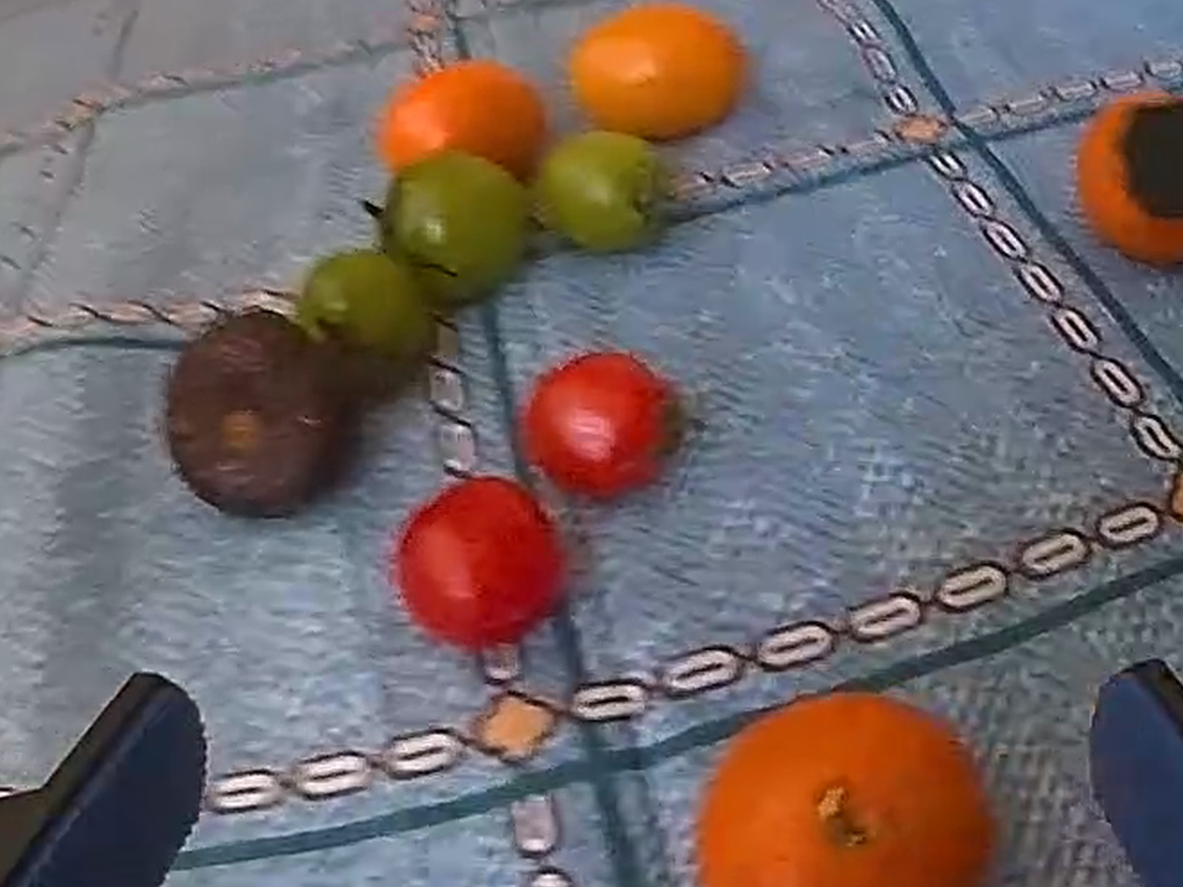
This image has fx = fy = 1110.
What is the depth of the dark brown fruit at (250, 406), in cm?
20.7
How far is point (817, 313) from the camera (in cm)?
23.1
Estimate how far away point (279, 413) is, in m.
0.19
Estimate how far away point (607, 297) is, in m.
0.24
